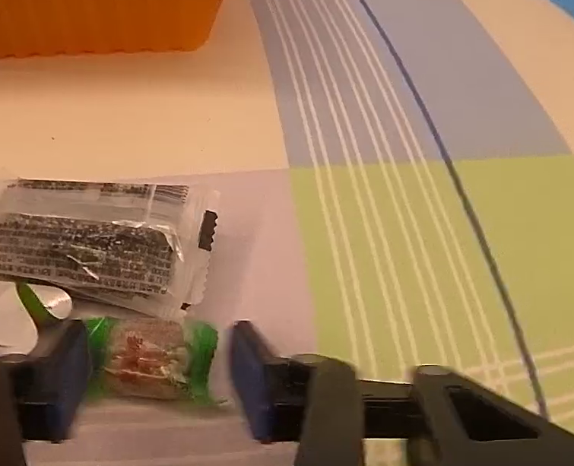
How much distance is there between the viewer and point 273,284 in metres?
0.193

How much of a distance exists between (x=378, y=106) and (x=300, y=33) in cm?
7.3

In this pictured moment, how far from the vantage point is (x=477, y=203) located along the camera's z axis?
22.9cm

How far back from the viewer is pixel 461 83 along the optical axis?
0.288 meters

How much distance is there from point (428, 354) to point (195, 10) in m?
0.186

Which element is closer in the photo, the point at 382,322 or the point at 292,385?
the point at 292,385

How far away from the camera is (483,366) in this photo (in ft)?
0.589

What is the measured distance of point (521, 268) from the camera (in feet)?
0.683

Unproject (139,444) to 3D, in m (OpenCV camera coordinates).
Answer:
(-0.040, 0.061, 0.151)

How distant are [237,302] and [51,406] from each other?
0.107m

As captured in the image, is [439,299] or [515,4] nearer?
[439,299]

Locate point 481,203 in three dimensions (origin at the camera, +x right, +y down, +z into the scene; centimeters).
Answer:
(8.2, -1.1, 23.0)

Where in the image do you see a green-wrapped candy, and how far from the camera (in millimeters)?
(153, 361), 154 millimeters

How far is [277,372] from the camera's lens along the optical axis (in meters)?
0.098

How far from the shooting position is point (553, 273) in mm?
208

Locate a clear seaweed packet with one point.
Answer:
(84, 239)

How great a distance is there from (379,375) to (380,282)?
3.7 cm

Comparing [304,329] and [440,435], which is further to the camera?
[304,329]

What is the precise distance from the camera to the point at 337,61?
29.0 centimetres
